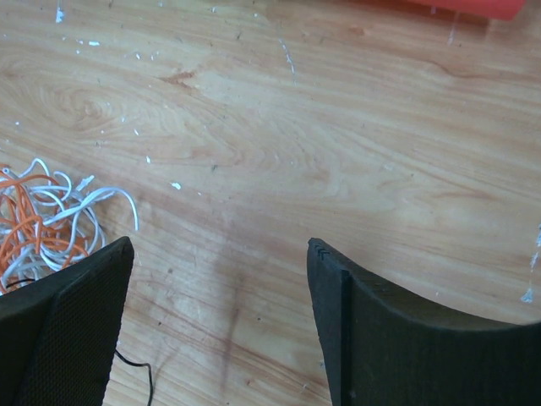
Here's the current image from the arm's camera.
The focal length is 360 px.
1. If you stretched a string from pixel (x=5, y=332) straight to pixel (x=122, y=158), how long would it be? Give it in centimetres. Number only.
17.7
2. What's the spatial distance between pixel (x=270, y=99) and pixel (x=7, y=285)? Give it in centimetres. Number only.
19.3
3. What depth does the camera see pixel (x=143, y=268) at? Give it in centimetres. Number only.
20.9
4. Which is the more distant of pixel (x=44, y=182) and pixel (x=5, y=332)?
pixel (x=44, y=182)
